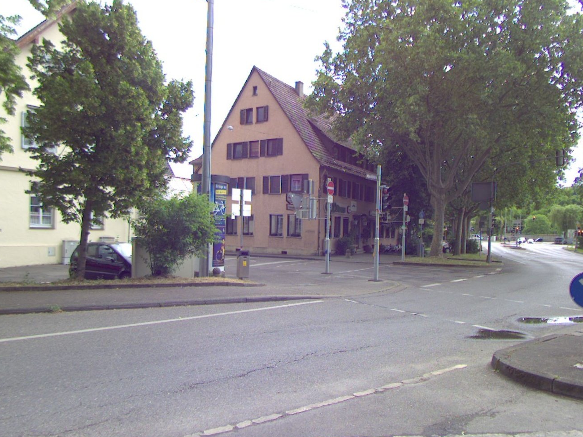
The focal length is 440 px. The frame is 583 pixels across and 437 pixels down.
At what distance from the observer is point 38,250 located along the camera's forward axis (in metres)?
21.5

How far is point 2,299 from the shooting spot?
786 cm

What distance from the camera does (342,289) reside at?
12.2m

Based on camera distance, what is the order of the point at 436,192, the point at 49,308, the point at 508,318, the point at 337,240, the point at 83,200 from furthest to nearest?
the point at 337,240, the point at 436,192, the point at 83,200, the point at 508,318, the point at 49,308

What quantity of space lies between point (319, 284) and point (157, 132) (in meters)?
6.25

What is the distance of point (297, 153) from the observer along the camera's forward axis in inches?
1319

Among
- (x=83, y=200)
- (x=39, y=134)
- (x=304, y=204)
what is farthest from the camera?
(x=304, y=204)

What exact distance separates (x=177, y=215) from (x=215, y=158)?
26526 millimetres

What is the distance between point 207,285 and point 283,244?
75.5ft

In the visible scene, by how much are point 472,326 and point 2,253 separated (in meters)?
20.9

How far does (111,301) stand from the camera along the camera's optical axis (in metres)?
8.37

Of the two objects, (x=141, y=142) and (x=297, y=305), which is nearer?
(x=297, y=305)

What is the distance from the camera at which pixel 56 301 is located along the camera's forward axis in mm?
7977

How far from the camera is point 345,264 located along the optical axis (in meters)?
23.3

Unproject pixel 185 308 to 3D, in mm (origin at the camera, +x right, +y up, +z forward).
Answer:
(-2098, -1704, 8593)

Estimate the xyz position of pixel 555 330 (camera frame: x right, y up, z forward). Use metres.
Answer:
(4.14, -1.70, 7.08)

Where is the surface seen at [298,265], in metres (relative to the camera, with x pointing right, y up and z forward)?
(0.35, -2.31, 22.62)

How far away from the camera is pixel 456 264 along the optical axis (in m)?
25.2

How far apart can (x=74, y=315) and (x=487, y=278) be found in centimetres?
1532

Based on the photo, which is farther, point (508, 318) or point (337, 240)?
point (337, 240)

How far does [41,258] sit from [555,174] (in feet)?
139

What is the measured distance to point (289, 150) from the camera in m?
33.8
